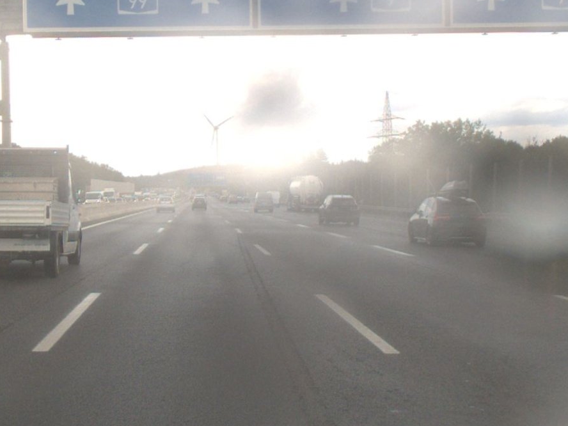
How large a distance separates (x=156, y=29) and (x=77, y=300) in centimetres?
1296

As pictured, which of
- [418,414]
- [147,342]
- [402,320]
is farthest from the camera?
[402,320]

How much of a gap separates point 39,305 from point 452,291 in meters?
6.83

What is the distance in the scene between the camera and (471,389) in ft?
27.8

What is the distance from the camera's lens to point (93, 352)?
1010cm

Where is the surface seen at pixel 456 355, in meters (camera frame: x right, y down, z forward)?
(1.71, 1.35, 10.40)

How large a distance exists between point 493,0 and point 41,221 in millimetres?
15794

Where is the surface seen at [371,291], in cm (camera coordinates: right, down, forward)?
(143, 123, 1721)

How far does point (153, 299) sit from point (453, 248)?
17592mm

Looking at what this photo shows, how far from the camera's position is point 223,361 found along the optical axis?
980cm

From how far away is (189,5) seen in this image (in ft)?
87.8

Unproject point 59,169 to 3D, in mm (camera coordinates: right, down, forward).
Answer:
(-4091, -759, 18561)

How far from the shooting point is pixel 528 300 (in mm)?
15785

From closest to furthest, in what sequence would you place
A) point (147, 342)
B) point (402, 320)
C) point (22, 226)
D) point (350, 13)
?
point (147, 342), point (402, 320), point (22, 226), point (350, 13)

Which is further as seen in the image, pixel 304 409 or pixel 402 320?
pixel 402 320

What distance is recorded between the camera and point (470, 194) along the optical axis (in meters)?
33.5

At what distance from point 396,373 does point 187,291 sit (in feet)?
27.1

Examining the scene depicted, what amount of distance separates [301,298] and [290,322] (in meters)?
3.12

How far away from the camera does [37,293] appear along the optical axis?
16302 mm

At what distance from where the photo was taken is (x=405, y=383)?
8.77m

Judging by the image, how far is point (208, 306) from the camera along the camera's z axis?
14.5 metres

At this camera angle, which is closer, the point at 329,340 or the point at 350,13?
the point at 329,340

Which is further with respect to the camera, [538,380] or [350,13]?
[350,13]
